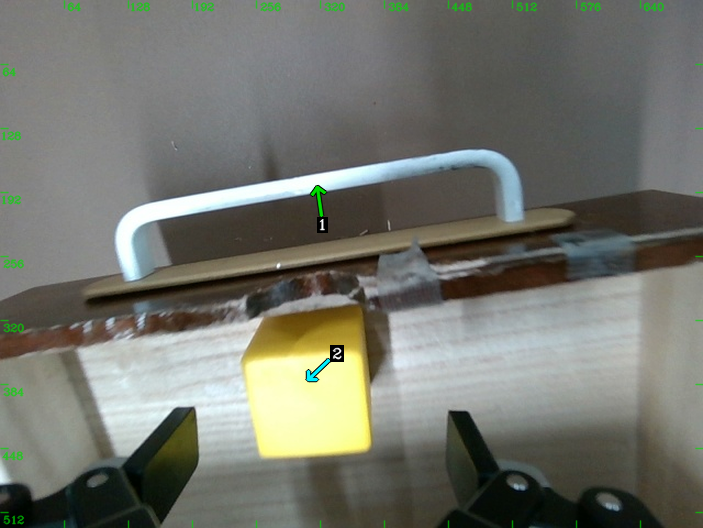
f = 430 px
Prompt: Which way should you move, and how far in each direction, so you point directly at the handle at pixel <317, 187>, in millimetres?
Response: left 3 mm / up 89 mm

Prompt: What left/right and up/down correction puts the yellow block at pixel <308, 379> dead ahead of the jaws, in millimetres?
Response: left 8 mm / up 11 mm

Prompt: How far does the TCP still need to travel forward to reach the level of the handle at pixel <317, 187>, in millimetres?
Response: 7 mm

